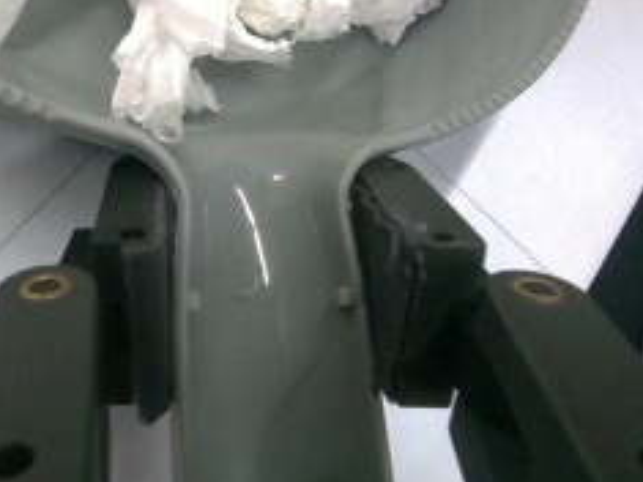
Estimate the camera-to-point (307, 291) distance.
90 mm
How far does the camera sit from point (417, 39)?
126 mm
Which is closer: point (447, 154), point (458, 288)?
Point (458, 288)
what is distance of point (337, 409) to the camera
84 mm
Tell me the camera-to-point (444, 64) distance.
119 mm
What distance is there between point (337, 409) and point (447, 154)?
79 mm
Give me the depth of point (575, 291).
83 mm
